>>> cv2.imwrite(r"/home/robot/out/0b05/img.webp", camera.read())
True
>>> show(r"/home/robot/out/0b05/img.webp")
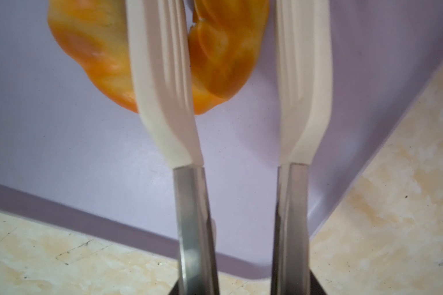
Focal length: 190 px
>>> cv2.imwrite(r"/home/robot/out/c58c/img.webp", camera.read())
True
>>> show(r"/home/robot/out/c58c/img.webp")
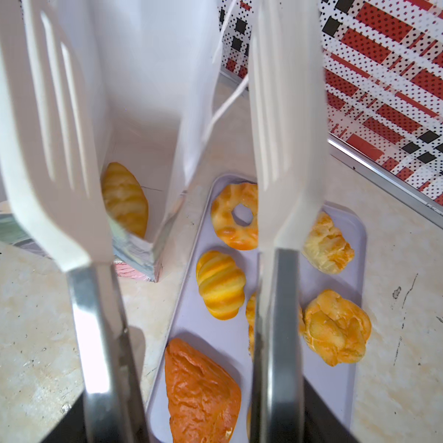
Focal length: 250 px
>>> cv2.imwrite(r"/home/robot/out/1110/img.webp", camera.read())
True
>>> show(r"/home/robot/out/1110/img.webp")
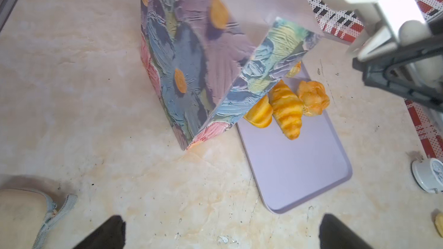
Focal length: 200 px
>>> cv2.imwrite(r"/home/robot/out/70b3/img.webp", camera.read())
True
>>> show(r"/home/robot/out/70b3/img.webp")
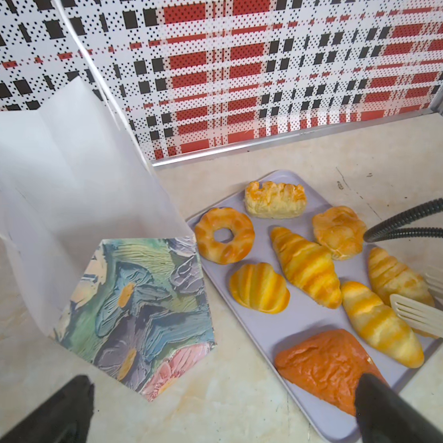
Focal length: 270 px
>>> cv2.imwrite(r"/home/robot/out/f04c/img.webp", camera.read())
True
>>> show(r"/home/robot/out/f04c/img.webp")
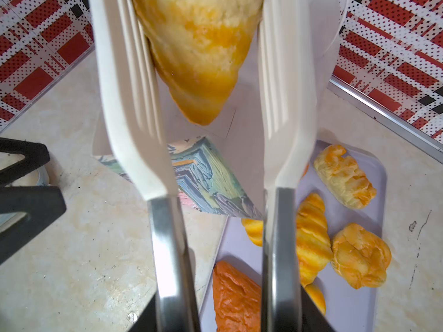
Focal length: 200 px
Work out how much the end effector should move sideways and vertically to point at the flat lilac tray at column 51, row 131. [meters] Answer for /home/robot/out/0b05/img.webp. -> left: 0.123 / up: 0.041
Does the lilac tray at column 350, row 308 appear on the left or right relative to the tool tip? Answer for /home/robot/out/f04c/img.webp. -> right
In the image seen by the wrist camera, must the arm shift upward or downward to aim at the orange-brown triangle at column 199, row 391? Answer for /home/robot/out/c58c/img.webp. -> down
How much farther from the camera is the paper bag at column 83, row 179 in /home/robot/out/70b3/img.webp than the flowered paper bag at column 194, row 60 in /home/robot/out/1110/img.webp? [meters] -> 0.069
